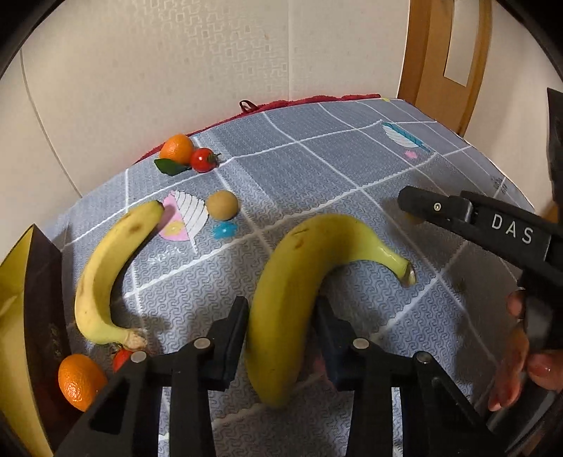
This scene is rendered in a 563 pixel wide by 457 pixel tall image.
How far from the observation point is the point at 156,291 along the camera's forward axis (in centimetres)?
13.7

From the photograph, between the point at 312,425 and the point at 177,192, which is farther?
the point at 177,192

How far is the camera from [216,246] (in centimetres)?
15.8

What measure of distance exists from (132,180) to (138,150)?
3.21 inches

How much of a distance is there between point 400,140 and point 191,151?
0.285 m

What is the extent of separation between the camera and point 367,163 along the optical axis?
22.0 centimetres

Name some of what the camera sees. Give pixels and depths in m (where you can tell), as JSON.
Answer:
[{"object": "cherry tomato", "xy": [203, 160], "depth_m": 0.199}, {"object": "grey grid-pattern mat", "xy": [317, 169], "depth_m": 0.211}, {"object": "gold-lined box", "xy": [25, 281]}]

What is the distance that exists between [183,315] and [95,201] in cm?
21.6

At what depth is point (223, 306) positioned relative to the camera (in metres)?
0.132

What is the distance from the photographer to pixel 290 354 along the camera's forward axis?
91mm

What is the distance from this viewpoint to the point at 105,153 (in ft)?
0.726

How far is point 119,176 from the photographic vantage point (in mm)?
224

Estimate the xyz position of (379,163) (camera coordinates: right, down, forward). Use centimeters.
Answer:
(11.7, -9.6, 22.1)

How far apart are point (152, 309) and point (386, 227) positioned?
0.193 metres

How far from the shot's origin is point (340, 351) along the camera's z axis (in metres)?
0.073

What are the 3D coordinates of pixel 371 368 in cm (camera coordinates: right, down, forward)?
(3.2, 4.2, 6.0)

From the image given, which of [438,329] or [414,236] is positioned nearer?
[438,329]

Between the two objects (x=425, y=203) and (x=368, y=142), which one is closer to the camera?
(x=425, y=203)
